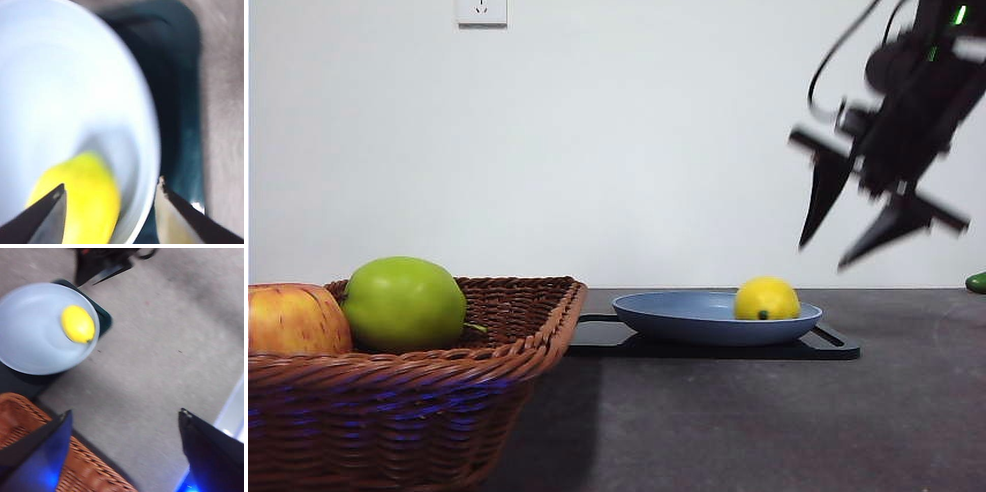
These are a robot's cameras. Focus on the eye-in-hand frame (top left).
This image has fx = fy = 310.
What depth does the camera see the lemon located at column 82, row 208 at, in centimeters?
I'd estimate 17.0 cm.
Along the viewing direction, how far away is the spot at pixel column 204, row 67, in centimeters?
It's about 18.1 cm away.
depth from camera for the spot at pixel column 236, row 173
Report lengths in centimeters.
17.9 cm.
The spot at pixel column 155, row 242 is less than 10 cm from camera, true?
No
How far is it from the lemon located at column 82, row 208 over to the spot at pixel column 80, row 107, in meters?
Around 0.075 m.
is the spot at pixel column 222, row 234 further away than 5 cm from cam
Yes
